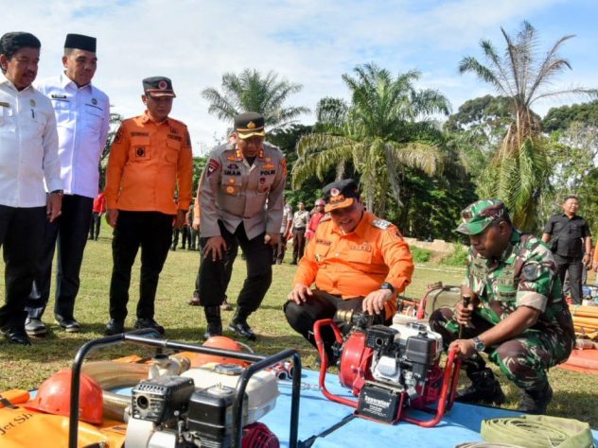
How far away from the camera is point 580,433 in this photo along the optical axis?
3.19 m

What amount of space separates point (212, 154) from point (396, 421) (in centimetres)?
279

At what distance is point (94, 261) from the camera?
12.5m

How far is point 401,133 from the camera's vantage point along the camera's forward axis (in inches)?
1151

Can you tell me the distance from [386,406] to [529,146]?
1848 centimetres

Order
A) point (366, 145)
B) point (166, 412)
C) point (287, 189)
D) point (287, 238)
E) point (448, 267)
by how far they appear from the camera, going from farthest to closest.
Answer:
1. point (287, 189)
2. point (366, 145)
3. point (448, 267)
4. point (287, 238)
5. point (166, 412)

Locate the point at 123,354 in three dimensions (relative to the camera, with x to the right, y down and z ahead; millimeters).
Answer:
(-1391, 1038, 4821)

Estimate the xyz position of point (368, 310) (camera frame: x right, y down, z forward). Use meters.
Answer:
(0.47, 0.58, 4.14)

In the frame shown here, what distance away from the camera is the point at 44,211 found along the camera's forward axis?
15.5ft

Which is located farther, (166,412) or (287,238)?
(287,238)

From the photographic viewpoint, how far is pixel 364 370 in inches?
147

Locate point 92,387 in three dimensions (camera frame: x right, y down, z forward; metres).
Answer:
(-1.06, 0.83, 3.10)

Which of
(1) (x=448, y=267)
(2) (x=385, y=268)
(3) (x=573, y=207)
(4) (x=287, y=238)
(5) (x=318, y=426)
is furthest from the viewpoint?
(1) (x=448, y=267)

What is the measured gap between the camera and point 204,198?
543 cm

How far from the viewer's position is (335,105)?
3028cm

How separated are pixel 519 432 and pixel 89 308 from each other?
197 inches

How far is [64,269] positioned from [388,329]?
3052mm

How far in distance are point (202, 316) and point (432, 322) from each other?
10.4 feet

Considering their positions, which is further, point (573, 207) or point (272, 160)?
point (573, 207)

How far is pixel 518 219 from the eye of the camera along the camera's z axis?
65.9ft

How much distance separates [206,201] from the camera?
17.7 feet

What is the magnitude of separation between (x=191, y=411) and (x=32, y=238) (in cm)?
303

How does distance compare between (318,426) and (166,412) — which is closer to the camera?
(166,412)
